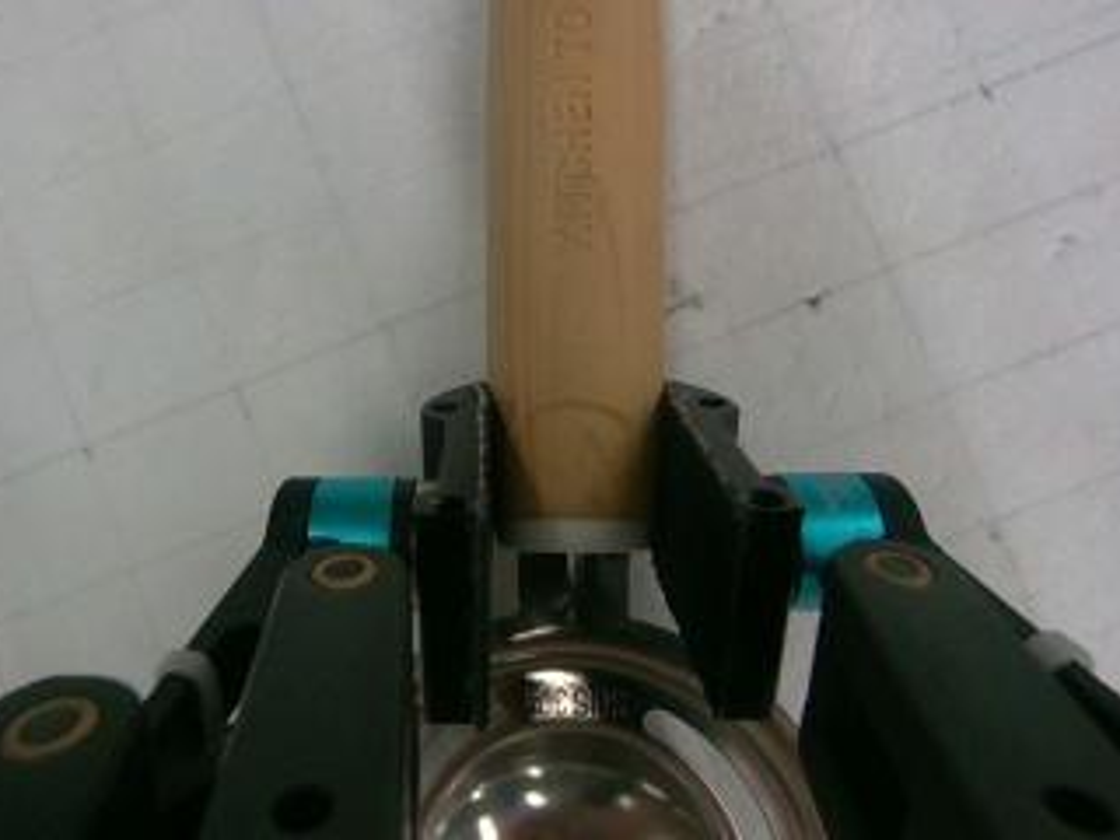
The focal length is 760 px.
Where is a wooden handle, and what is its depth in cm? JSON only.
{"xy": [572, 47], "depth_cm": 8.7}
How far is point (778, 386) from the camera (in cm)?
10.9
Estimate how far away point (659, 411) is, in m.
0.09
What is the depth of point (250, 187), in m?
0.11
